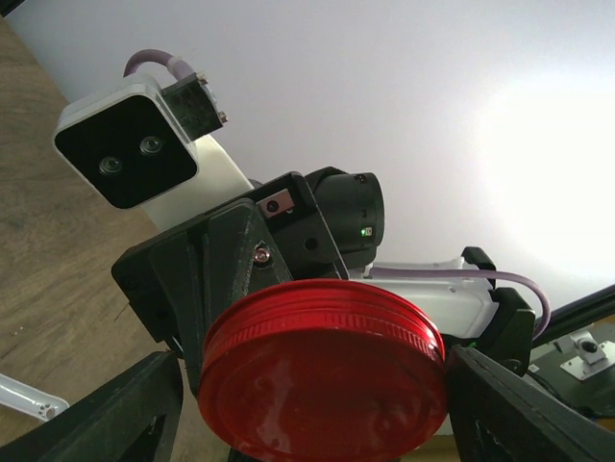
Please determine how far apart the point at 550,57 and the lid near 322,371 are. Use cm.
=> 75.5
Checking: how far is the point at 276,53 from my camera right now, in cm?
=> 63.2
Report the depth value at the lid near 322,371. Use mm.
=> 81
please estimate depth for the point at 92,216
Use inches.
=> 20.6
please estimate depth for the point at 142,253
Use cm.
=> 17.0
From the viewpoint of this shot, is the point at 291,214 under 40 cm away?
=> yep
